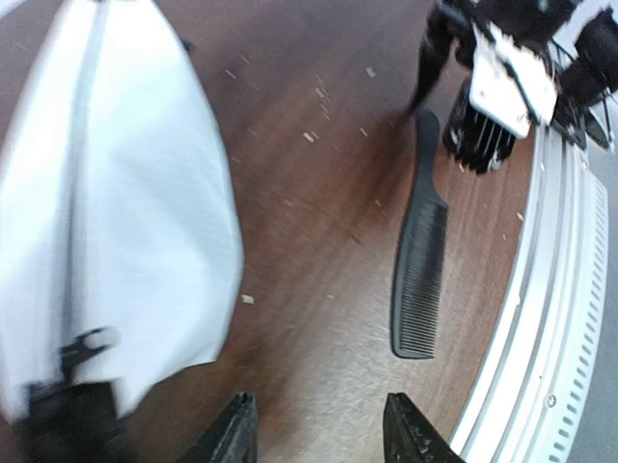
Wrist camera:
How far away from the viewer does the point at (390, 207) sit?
It's 8.7 inches away.
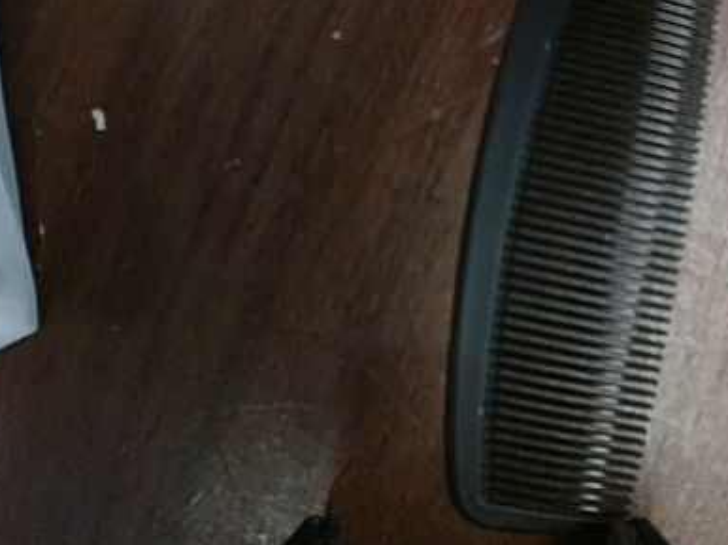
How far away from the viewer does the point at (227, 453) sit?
It's 4.2 inches away.
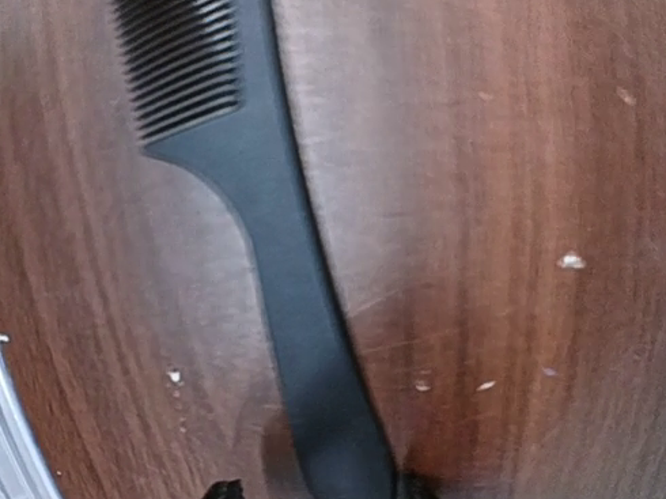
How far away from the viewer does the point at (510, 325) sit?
It's 3.1 inches away.
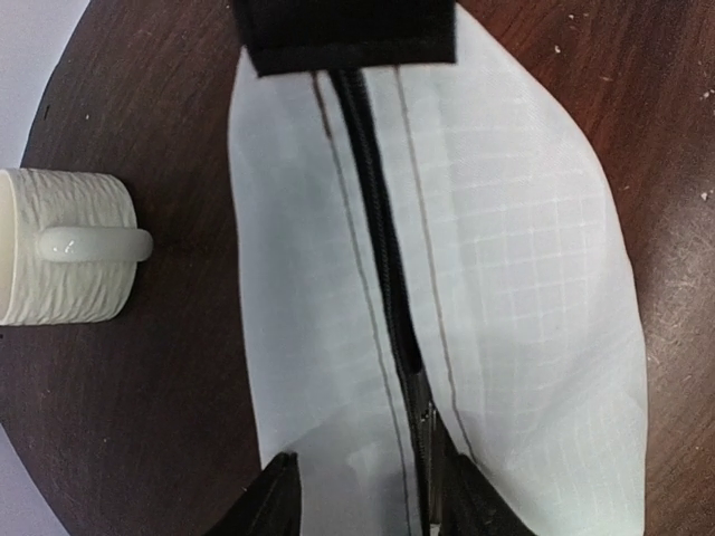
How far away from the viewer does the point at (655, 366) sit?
It's 4.9 inches away.
